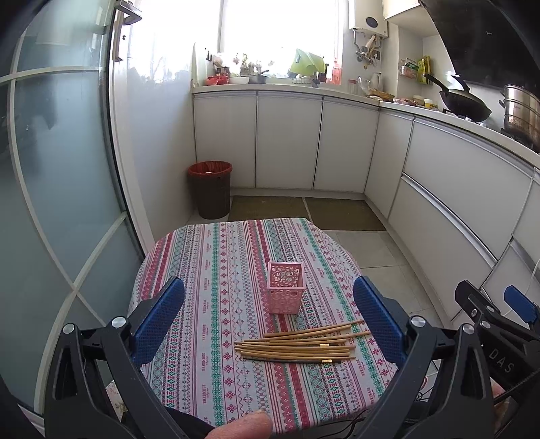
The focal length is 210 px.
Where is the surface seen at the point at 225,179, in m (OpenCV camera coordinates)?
(-0.250, -0.230, 1.131)

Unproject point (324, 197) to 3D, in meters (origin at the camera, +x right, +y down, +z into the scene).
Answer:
(0.400, -0.168, 1.484)

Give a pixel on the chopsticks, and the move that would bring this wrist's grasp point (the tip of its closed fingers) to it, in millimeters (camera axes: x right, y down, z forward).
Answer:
(299,344), offset (61, 222, 243)

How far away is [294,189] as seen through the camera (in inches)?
57.05

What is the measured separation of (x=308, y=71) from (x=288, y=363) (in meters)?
1.665

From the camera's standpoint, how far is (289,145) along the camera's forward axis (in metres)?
1.261

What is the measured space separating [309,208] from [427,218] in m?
0.776

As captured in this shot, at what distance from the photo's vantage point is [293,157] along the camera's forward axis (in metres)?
1.304

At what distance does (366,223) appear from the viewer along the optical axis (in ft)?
4.129

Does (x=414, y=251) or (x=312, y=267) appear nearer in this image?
(x=312, y=267)

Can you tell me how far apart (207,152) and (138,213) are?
2.923 feet

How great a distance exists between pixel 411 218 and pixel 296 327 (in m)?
0.851

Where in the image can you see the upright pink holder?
(285, 287)

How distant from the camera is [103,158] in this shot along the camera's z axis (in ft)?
1.096

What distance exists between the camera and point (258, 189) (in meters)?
1.439

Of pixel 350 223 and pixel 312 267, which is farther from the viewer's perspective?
pixel 350 223

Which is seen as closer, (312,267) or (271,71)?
(312,267)

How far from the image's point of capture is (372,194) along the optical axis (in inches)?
51.79

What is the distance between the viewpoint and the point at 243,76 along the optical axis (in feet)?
4.158

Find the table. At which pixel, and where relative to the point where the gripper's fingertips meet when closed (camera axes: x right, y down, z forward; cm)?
(203, 270), offset (-18.5, 10.4, 41.5)
